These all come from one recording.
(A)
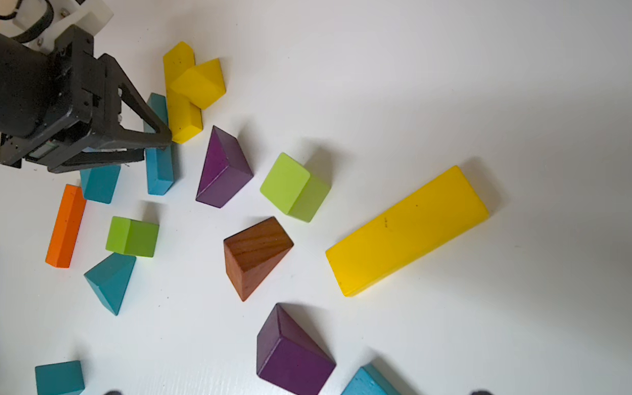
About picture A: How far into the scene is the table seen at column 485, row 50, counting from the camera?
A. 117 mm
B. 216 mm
B.

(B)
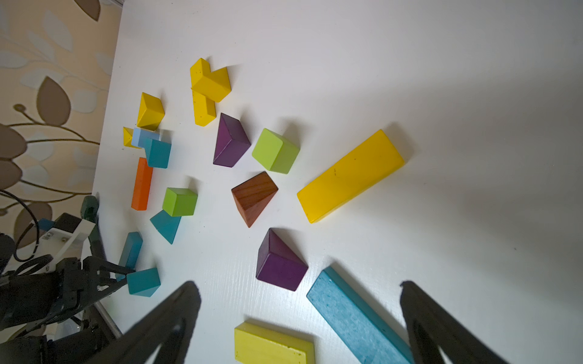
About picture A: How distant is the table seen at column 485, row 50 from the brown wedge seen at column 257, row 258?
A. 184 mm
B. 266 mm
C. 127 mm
A.

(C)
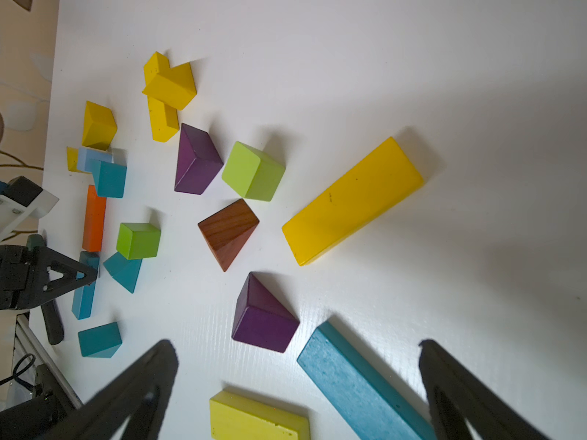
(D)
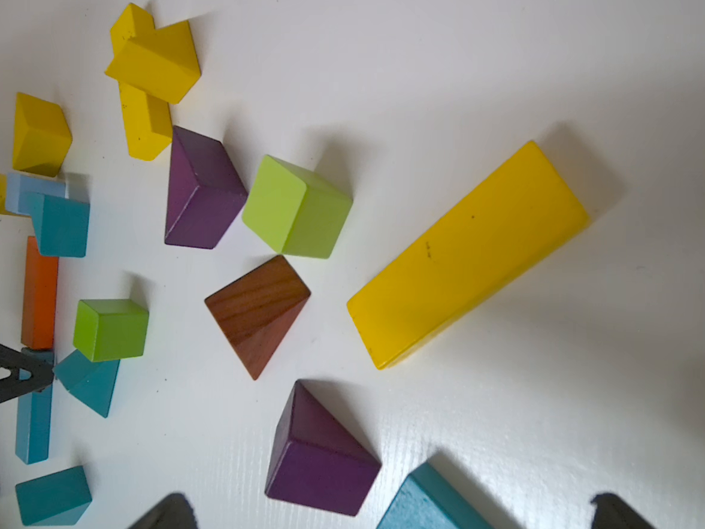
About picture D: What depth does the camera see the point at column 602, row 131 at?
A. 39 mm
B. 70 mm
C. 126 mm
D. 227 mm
C.

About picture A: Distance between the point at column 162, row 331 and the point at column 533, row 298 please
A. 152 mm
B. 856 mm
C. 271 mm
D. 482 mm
C.

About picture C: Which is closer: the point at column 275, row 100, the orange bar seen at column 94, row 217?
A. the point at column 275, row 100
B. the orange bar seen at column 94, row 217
A.

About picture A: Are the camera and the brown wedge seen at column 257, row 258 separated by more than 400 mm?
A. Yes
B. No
B.

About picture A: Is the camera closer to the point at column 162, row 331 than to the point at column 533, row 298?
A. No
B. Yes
A.

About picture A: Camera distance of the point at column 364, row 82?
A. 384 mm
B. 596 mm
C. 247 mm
C.

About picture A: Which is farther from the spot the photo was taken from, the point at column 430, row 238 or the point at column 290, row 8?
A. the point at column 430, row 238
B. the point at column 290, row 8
B.

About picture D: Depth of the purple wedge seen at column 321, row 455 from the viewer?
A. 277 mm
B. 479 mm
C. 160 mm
C.

